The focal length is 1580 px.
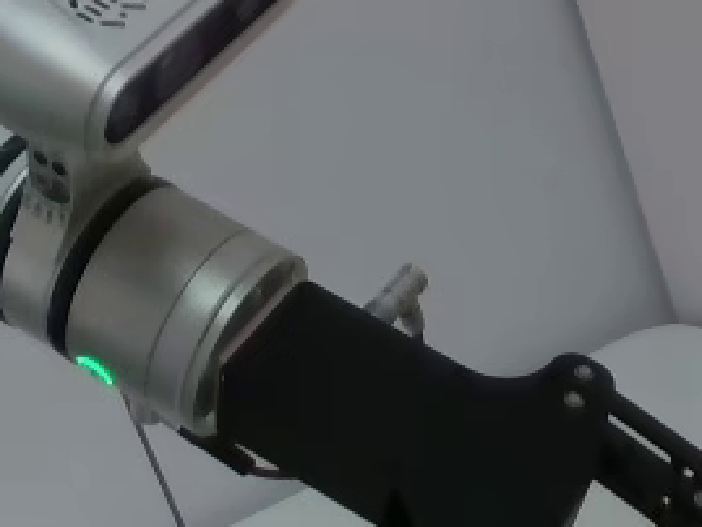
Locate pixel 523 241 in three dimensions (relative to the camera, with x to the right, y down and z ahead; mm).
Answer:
(107, -14, 992)

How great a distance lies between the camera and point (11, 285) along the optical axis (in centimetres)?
41.5

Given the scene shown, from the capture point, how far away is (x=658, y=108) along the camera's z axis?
3.070 feet

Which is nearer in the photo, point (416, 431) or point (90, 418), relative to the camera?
point (416, 431)

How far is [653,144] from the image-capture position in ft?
3.137

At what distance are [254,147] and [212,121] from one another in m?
0.029

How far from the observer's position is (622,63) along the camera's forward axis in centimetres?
95.3

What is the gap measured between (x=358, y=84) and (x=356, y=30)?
0.031m

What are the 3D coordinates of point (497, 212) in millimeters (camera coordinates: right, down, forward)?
(90, -31, 984)

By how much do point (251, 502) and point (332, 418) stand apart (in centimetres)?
56.2

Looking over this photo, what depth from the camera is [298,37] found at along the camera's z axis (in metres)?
0.927

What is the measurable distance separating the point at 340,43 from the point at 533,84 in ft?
0.419

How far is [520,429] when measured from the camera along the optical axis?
1.304ft

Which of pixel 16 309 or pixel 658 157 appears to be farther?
pixel 658 157

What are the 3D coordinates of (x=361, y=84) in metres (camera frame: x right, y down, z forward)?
(0.006, -0.105, 0.944)

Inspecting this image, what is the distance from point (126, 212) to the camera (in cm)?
40.8

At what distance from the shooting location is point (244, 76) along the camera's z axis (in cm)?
91.7

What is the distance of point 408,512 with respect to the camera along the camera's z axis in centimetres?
39.4

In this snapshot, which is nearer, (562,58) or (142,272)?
(142,272)

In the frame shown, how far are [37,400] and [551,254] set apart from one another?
0.333 m

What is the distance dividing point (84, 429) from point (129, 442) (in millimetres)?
28
